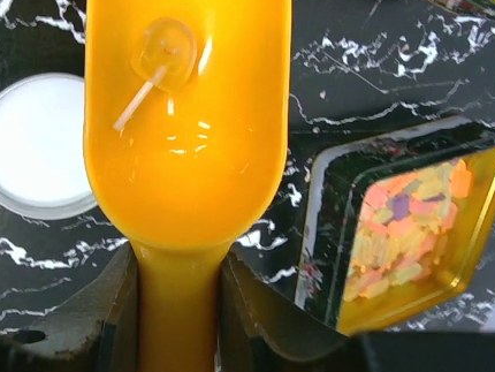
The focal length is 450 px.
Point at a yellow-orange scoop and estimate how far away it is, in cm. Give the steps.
Pixel: (188, 174)
Endpoints: (92, 183), (277, 188)
Size in the image = sqrt((277 - 92)**2 + (188 - 183)**2) = 185 px
True size ~ 4.9 cm
Depth = focal length * true size / size in the image = 450 * 4.9 / 185 = 11.9 cm
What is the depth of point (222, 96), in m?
0.116
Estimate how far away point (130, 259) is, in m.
0.123
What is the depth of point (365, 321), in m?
0.420
